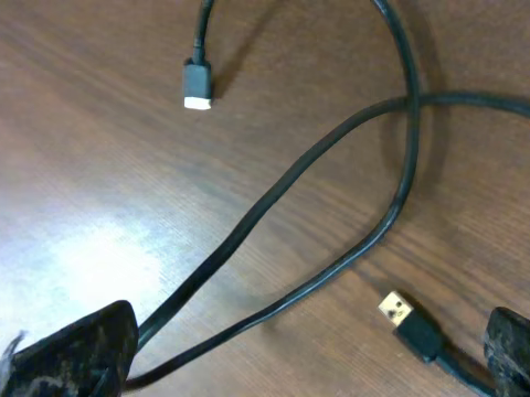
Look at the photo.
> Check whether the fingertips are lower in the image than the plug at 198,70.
Yes
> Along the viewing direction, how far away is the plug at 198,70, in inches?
8.2 inches
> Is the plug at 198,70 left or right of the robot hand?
Left
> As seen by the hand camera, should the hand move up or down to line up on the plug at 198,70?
Up
